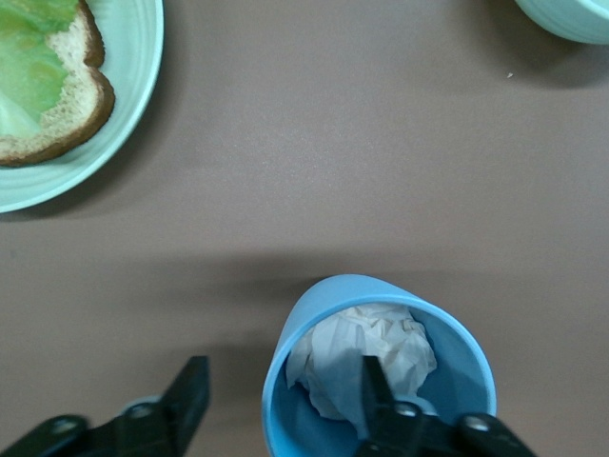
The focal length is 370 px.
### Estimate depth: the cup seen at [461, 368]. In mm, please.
~145 mm

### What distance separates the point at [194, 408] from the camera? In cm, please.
~14.0 cm

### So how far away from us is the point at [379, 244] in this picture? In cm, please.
~22.2 cm

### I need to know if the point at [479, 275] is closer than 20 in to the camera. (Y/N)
Y

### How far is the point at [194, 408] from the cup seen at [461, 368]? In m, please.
~0.105 m

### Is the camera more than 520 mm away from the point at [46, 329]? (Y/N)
N

